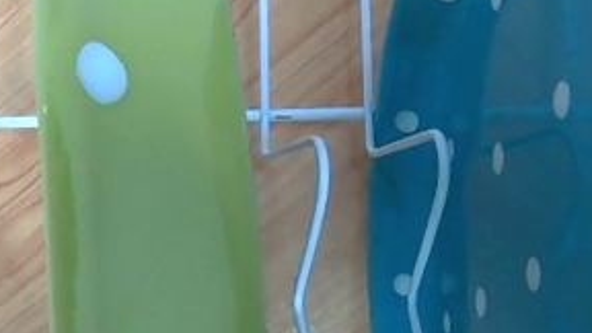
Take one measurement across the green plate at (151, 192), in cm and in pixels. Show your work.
Real size ≈ 2.5 cm
Edges: (51, 307), (263, 296)
Size in pixels = √((263 − 51)² + (307 − 296)²) = 212 px
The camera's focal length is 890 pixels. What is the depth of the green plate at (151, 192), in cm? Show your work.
Distance = focal length × real size / size in pixels = 890 × 2.5 / 212 = 10.5 cm
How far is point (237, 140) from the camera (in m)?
0.104
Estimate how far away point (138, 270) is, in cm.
9.7
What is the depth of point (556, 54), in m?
0.176
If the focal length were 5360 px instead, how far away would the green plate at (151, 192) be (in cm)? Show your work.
Distance = focal length × real size / size in pixels = 5360 × 2.5 / 212 = 63.2 cm
